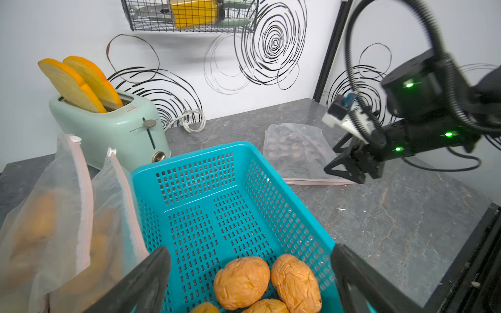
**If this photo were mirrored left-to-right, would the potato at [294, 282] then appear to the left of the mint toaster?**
yes

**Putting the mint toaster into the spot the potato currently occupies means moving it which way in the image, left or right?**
right

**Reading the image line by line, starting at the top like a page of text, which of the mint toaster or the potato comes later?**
the potato

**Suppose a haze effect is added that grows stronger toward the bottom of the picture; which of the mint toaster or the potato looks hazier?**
the potato

